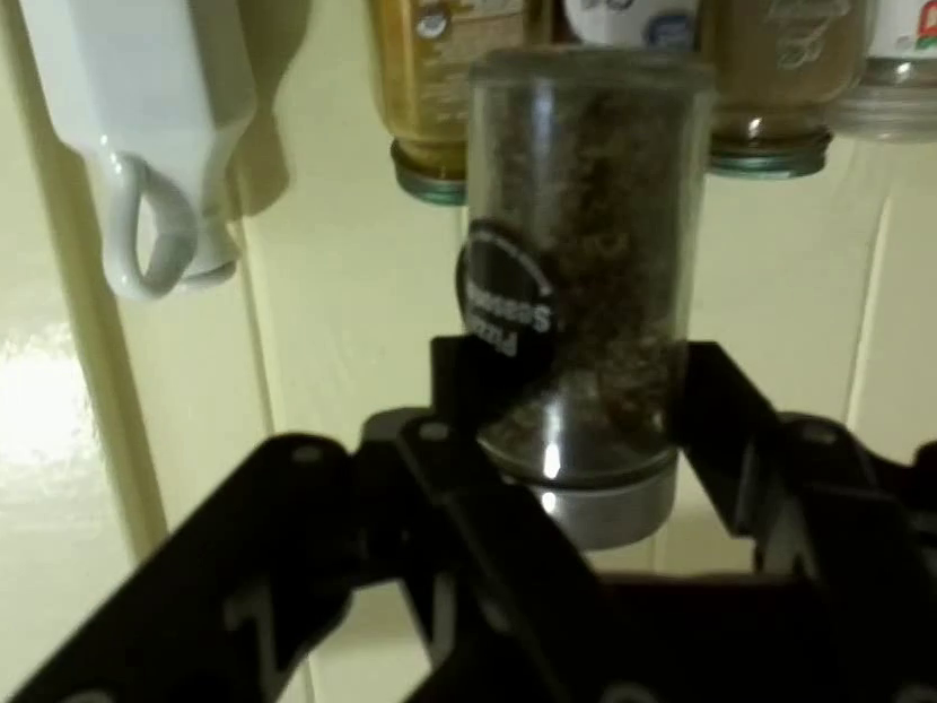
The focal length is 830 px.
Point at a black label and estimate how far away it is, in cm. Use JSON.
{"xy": [501, 280], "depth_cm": 14.1}
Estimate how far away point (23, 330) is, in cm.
29.6
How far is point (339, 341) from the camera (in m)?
0.33
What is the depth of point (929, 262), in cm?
33.5
